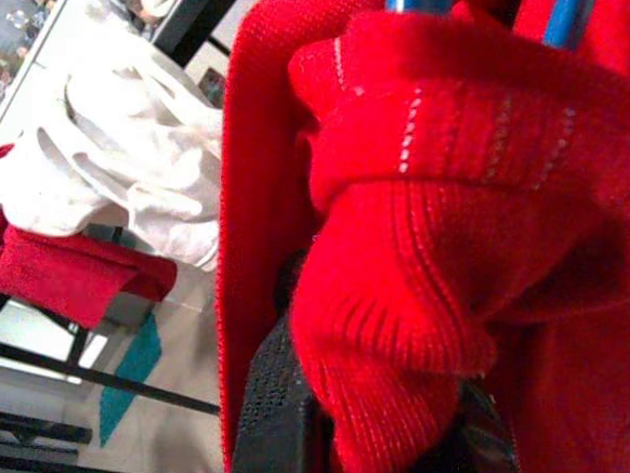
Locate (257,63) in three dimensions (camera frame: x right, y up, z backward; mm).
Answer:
(-10, 29, -72)

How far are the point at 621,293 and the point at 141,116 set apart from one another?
0.395m

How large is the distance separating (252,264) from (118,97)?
356 mm

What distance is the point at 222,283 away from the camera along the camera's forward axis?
0.263 feet

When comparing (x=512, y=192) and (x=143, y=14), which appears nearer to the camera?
(x=512, y=192)

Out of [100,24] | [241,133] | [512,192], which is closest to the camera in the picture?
[512,192]

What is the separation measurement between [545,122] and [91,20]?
1.436 feet

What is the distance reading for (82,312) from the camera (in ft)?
1.869

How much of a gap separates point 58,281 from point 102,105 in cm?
27.8

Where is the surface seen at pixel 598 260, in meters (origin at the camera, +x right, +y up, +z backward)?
(0.042, -0.004, -0.063)

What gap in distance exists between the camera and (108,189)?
1.228 feet

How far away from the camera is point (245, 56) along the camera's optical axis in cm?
7.2

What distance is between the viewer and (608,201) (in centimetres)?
5.7

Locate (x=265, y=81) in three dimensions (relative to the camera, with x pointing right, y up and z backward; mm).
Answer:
(-8, 26, -74)

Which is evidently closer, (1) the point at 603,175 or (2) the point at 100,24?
(1) the point at 603,175

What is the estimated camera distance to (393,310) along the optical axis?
1.98 inches

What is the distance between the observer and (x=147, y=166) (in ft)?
1.259

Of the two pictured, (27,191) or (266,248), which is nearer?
(266,248)

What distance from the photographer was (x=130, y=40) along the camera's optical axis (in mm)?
358

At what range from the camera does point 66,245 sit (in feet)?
1.710

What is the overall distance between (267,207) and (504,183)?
0.044 metres

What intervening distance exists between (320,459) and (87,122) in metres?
0.401

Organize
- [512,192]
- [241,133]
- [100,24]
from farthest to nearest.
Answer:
[100,24], [241,133], [512,192]
